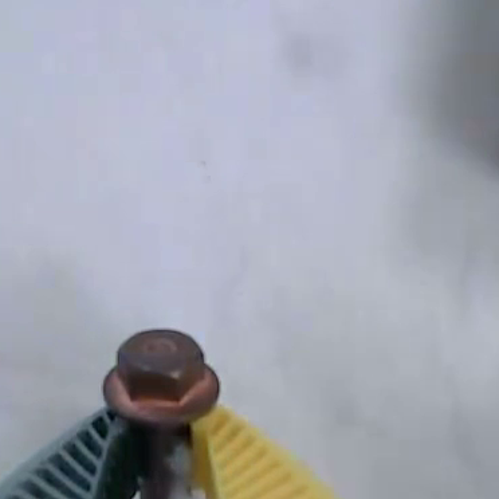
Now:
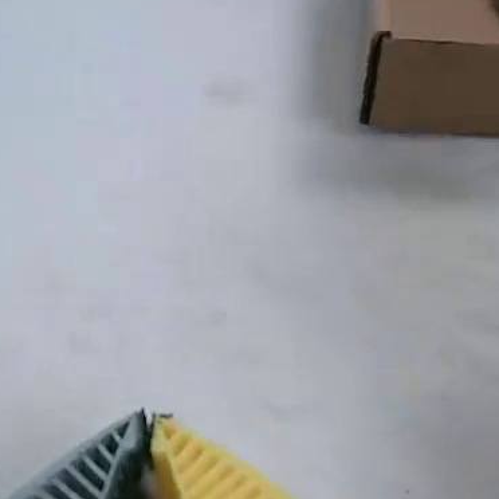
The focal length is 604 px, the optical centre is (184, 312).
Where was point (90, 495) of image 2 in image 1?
on the gripper
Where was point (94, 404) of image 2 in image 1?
out of view
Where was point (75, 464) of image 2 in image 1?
on the gripper
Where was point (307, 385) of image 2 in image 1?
out of view
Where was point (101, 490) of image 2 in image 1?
on the gripper
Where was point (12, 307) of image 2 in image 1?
out of view
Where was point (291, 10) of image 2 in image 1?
out of view
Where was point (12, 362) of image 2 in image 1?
out of view
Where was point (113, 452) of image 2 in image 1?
on the gripper
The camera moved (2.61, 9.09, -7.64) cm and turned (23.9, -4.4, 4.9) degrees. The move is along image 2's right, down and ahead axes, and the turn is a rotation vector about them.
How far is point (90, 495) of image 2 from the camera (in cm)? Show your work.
Same point in image 1: it moves with the camera, so can't triangulate
Estimated depth ~ 10.4 cm
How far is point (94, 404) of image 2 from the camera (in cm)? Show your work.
Same point in image 1: out of view, so can't triangulate
Estimated depth ~ 20.0 cm
